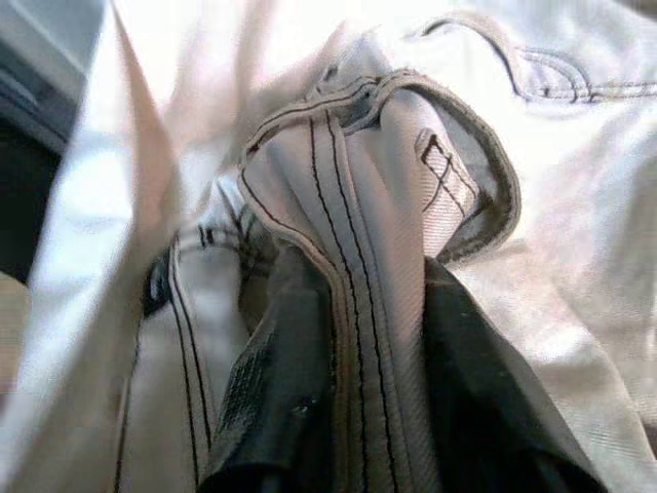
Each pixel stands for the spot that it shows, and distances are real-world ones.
How distant is point (372, 169) from point (427, 295)?

0.032 m.

Let me know whether point (300, 274) is farther from the camera than 0.04 m.

Yes.

Looking at this photo, what's the depth of point (427, 295)?

0.071 m.

What distance is point (260, 214) from the camera at?

0.098 m.

What is the true 3D distance from point (376, 445) to point (468, 134)?

0.085 m.

Range to point (409, 331)?

0.067 m.

Work out which of point (376, 445) and point (468, 134) is closer to the camera.

Point (376, 445).

